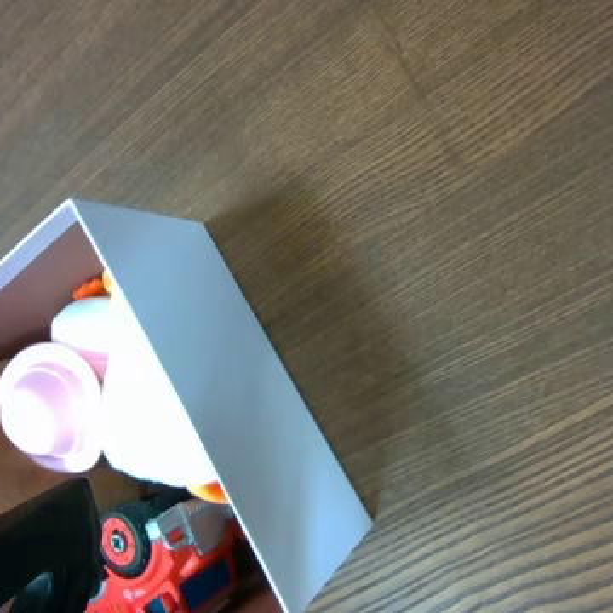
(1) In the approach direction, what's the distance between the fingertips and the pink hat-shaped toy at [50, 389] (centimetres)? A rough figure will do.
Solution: 15
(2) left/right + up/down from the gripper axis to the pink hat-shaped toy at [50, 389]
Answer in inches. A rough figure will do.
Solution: left: 6, down: 3
